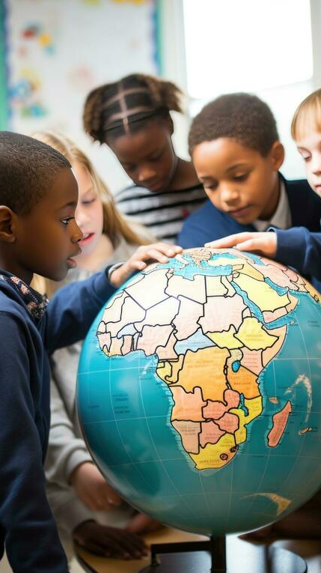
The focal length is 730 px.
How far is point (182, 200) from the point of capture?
182cm

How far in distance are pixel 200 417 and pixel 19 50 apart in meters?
1.38

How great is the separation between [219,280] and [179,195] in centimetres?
65

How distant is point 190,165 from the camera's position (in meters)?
1.74

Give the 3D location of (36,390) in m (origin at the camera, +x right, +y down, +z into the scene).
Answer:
(-0.21, 0.18, 1.27)

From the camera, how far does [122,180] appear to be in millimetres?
1898

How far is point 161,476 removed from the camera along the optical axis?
46.6 inches

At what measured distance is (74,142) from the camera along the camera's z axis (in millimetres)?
1911

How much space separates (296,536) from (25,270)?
0.79 m

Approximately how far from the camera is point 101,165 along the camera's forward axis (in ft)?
6.24

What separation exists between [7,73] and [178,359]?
1296 millimetres

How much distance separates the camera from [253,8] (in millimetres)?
1771

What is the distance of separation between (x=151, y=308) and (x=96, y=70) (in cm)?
108

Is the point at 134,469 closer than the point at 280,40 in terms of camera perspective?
Yes

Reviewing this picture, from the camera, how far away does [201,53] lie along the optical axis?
1871 millimetres

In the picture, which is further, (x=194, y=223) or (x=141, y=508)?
(x=194, y=223)

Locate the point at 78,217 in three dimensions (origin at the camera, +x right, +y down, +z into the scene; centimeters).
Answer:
(-20, -17, 182)

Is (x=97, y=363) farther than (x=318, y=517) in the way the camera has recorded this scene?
No

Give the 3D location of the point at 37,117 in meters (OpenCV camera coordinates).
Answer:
(-0.36, -0.49, 2.13)

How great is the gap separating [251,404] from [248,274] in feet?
0.74

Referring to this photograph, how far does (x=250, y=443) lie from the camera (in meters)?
1.14
